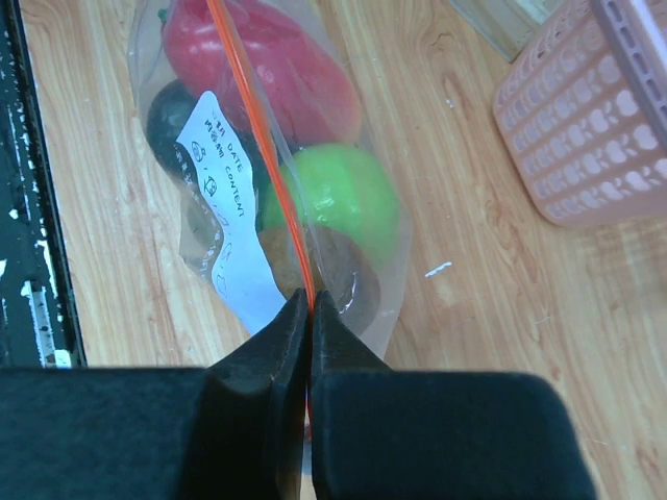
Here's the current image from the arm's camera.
I'm wondering how far point (267, 474) is from point (623, 472). Measure in meters. Answer in a sentence. -> In the real scene, point (623, 472) and point (267, 474) are separated by 0.41 meters, point to point.
Looking at this photo, what's the depth of point (638, 105) (meters)? Answer in a sentence. -> The distance between the camera and point (638, 105) comes out to 0.22 meters.
Report the depth value at point (258, 478). Measure in meters. Answer in a sentence. -> The distance from the camera to point (258, 478) is 0.06 meters.
